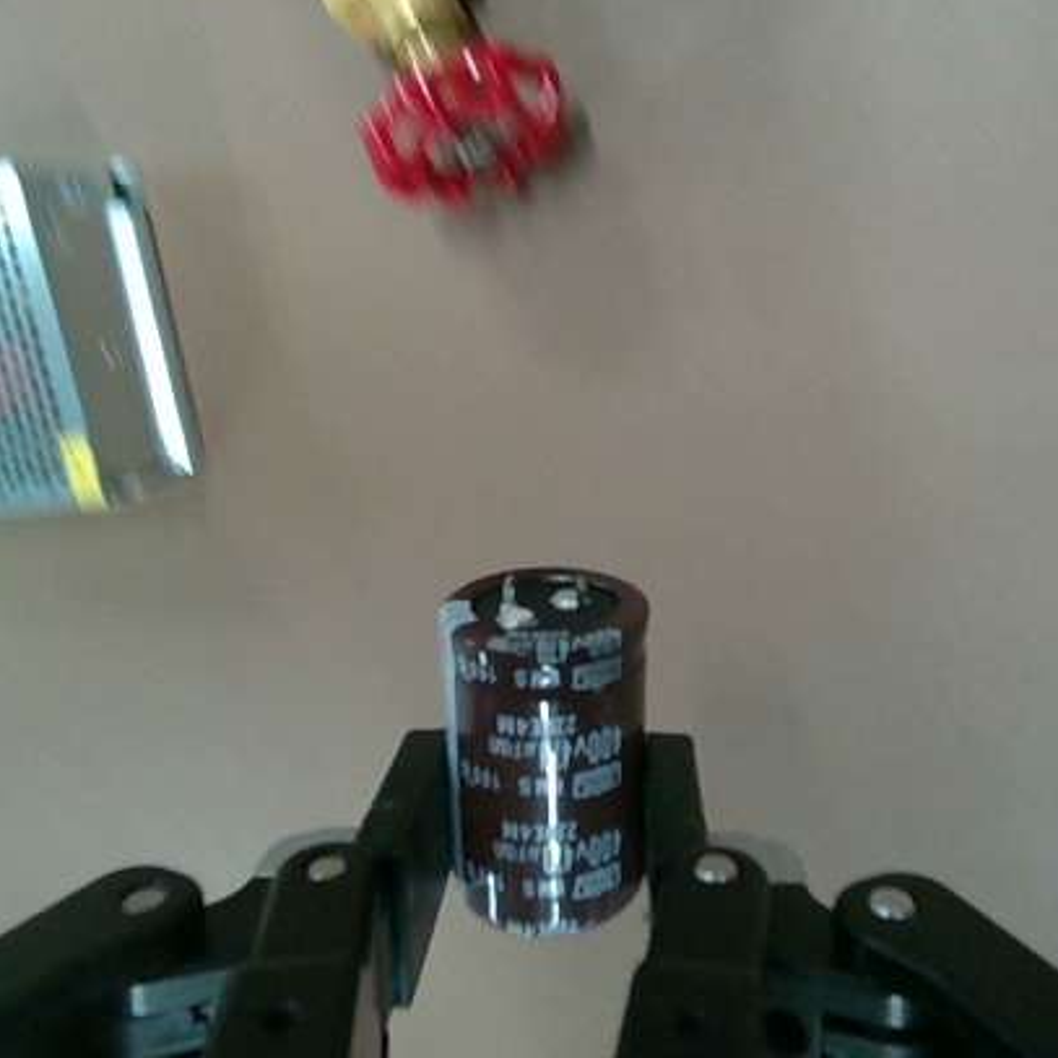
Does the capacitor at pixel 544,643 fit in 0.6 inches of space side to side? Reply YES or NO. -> NO.
